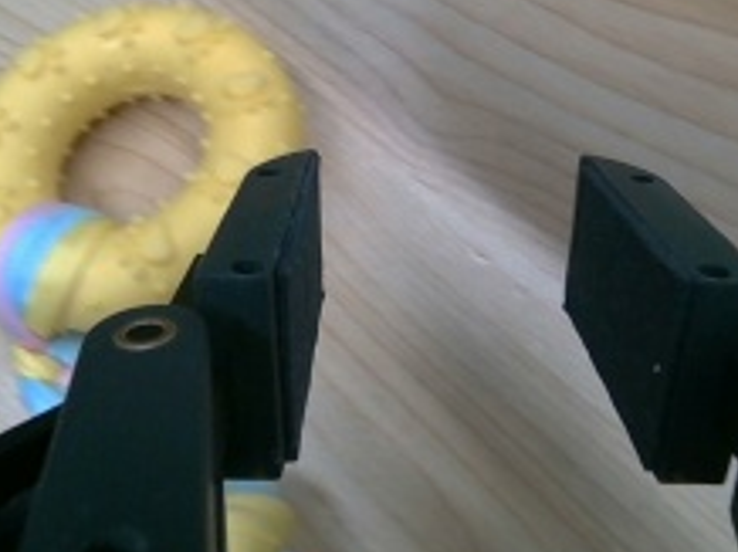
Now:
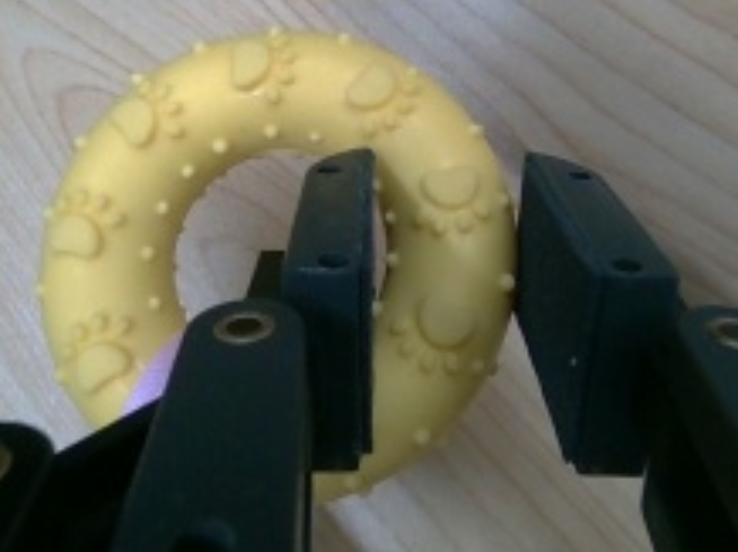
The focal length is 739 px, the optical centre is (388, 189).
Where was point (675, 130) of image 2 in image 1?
[527, 66]
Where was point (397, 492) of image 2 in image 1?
hidden
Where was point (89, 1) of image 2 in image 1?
out of view
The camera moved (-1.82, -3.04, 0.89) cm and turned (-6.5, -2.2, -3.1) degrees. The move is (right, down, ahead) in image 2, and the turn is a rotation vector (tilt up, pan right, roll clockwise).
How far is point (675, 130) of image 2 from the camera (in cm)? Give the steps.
Match in image 1: (527, 66)
Lens distortion: small
Without the rotation = (527, 66) rotated by (6.5, 2.2, 3.1) degrees = (570, -15)
Parallax in y = -15 - 130 = -145 px
Pixels from centre = -15 - 189 = -204 px
Depth = (focal length × move down - pixels from centre × move ahead) / parallax = (739 × (-3.04) - (-204) × 0.89) / (-145) = (-2246.56 - (-181.56)) / (-145) = -2065 / (-145) = 14.2 cm
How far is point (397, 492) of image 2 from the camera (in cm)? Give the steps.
Match in image 1: hidden, so can't triangulate
Depth ≈ 13.1 cm
